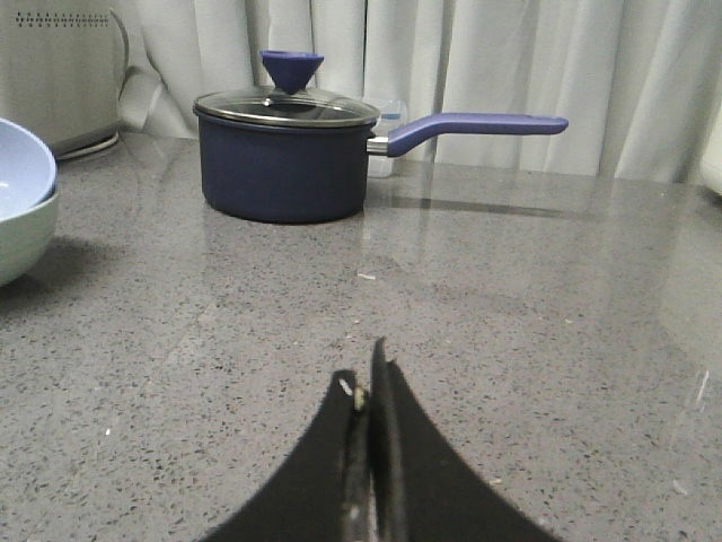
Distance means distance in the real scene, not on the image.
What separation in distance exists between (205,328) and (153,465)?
4.13 inches

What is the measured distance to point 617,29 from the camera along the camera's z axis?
658 millimetres

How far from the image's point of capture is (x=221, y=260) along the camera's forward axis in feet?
1.32

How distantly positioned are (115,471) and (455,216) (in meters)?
0.39

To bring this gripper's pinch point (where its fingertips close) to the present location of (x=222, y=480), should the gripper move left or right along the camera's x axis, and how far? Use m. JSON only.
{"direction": "left", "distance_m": 0.055}

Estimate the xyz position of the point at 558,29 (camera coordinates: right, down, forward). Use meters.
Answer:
(0.242, -0.274, 0.674)

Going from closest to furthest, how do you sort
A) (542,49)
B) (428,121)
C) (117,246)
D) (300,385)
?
(300,385)
(117,246)
(428,121)
(542,49)

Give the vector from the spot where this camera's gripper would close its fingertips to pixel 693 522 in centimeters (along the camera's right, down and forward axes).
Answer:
(12.4, 6.8, 9.5)

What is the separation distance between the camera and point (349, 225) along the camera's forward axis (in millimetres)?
490

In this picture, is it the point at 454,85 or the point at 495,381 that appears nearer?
the point at 495,381

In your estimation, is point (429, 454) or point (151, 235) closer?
point (429, 454)

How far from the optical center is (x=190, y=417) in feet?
0.81

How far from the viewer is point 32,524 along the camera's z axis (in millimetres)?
191

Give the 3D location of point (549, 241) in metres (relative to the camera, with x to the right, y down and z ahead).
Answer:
(0.168, -0.015, 0.486)

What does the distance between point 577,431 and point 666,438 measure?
41 millimetres

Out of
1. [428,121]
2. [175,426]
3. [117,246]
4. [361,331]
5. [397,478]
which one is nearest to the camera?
[397,478]

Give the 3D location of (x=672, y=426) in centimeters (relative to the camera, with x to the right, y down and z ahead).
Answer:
(14.8, 7.9, 26.3)

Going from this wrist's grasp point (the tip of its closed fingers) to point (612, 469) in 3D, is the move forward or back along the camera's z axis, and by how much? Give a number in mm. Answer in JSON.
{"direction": "forward", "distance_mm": 118}

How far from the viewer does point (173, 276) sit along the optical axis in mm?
373

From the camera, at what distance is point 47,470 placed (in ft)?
0.70

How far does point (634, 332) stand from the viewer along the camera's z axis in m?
0.34

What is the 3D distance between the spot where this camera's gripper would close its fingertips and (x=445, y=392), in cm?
16.6

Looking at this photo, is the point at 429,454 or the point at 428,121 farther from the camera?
the point at 428,121

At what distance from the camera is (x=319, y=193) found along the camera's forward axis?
1.556 feet

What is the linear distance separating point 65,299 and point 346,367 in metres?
0.18

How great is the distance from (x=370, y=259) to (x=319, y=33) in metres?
0.41

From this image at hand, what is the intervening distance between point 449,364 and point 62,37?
526mm
